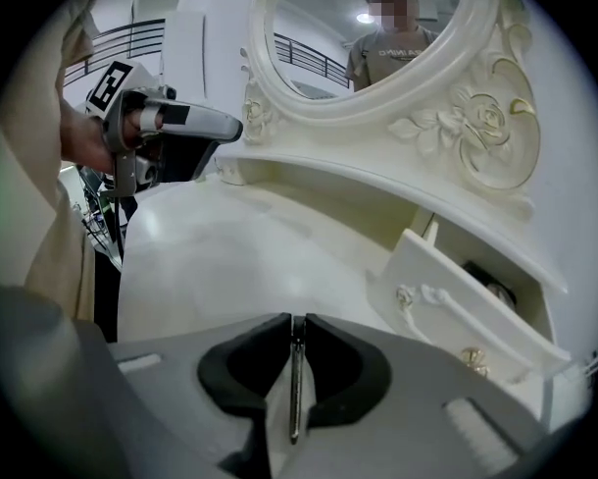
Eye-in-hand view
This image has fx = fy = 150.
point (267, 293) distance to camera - 5.5 inches
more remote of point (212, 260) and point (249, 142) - point (249, 142)
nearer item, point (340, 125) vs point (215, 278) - point (215, 278)
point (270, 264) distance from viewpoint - 6.6 inches
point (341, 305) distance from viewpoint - 5.0 inches
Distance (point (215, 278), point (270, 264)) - 2.6 inches
